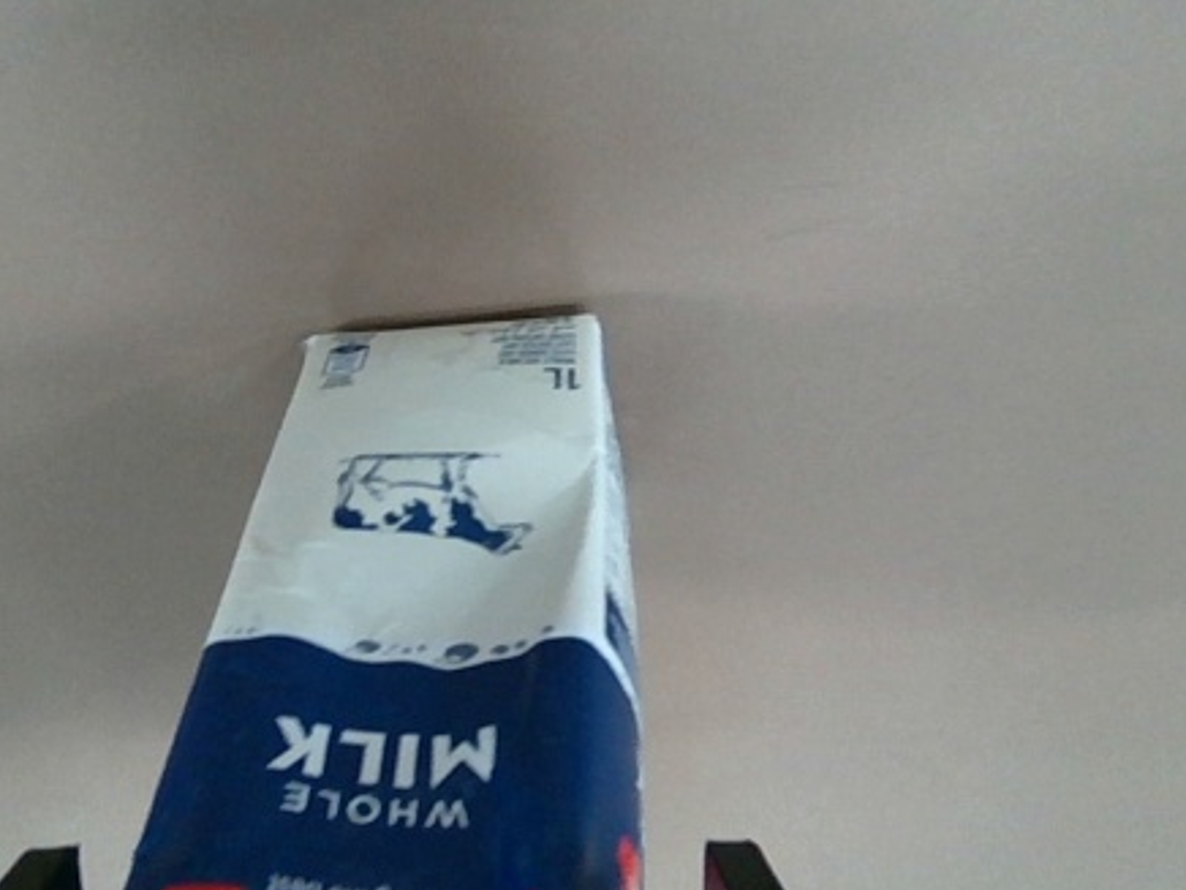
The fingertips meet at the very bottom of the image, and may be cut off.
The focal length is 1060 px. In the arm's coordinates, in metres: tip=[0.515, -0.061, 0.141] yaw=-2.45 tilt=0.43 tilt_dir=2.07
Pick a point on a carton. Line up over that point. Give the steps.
Carton: at (403, 722)
Spot straight below the gripper: (464, 420)
Error right in the picture ≈ 0.000 m
Error up in the picture ≈ 0.019 m (measured in the arm's xy plane; from this camera angle, the point appears below the landing spot)
Picture right, in the arm's axes = (cos(yaw), sin(yaw)) = (cos(-2.45), sin(-2.45)) = (-0.770, -0.638)
Picture up, in the arm's axes = (-sin(yaw), cos(yaw)) = (0.638, -0.770)
Move = error right * picture right + error up * picture up = 0.000 * (-0.770, -0.638) + 0.019 * (0.638, -0.770) = (0.012, -0.015) m
New position = tip + move = (0.515, -0.061) + (0.012, -0.015) = (0.527, -0.076) m
Length of the move = sqrt(0.012^2 + (-0.015)^2) = 0.019 m
Lined up before moving (within 0.02 m)? 0.019 < 0.02, so yes
